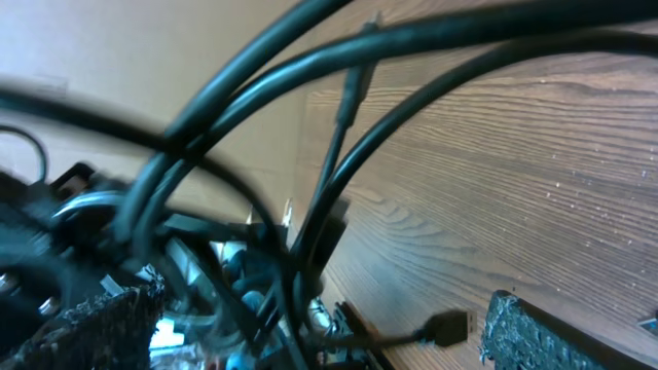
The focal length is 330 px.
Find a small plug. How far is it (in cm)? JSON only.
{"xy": [448, 327], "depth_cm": 35.1}
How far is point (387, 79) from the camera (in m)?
0.510
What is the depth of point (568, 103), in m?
0.256
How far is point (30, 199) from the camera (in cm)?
15.8
